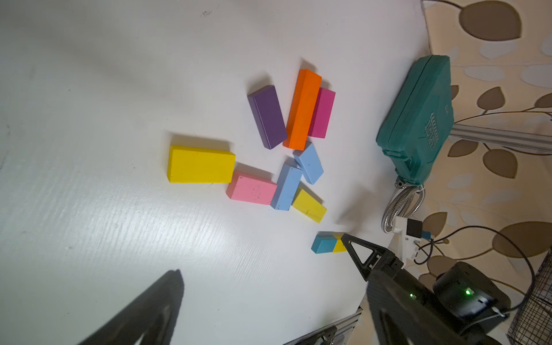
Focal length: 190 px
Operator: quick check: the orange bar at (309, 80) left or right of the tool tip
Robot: Right.
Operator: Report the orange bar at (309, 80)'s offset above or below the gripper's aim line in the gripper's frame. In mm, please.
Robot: 75 millimetres up.
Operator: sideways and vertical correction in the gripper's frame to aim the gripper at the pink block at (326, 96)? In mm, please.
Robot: 67 millimetres to the right, 56 millimetres up.
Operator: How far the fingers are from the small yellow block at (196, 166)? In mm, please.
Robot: 126 millimetres.
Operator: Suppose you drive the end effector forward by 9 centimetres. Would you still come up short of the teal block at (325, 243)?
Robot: Yes.
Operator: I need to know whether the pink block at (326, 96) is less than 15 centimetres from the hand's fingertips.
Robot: No.
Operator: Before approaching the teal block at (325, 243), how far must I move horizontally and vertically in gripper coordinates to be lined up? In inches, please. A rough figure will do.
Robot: 4 inches to the right, 8 inches down.
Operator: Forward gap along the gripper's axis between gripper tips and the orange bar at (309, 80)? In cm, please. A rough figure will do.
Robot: 19 centimetres.
